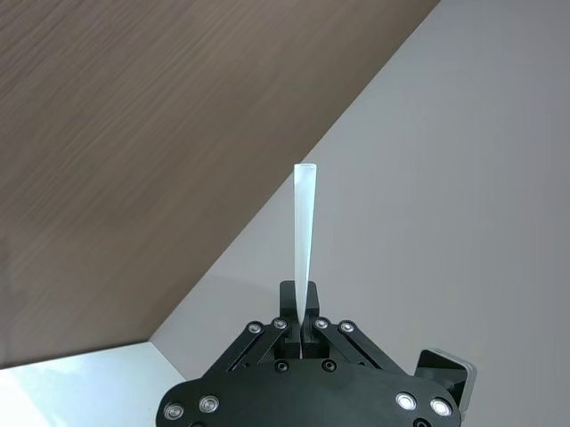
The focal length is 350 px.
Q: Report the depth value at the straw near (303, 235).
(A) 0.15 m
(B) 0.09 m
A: (A)
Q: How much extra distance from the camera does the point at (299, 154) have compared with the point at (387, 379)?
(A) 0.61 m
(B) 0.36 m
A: (A)
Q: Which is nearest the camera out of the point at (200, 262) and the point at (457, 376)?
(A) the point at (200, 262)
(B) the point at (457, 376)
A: (B)
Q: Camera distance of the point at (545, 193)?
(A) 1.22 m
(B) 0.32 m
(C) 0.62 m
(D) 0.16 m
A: (C)
